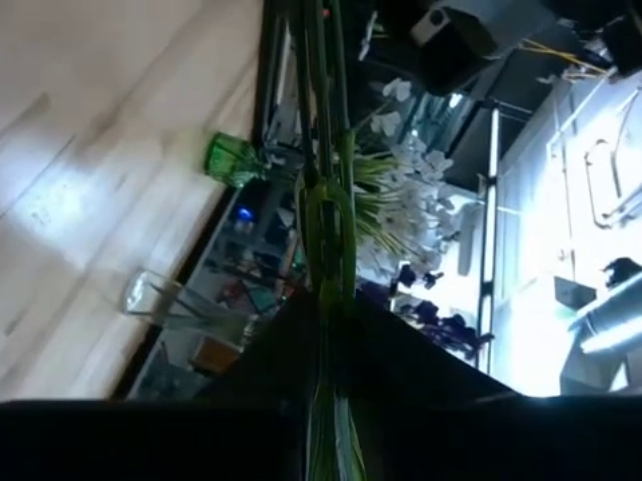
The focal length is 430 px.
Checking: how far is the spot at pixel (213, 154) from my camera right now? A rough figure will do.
58 centimetres.
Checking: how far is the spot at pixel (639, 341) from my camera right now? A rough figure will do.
243 centimetres.
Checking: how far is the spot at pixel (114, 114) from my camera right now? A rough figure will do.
33 centimetres.
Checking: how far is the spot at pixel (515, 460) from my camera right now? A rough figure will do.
4 centimetres.
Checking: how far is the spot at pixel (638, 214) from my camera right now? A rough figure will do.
312 centimetres.
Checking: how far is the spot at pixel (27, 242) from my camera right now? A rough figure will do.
28 centimetres.
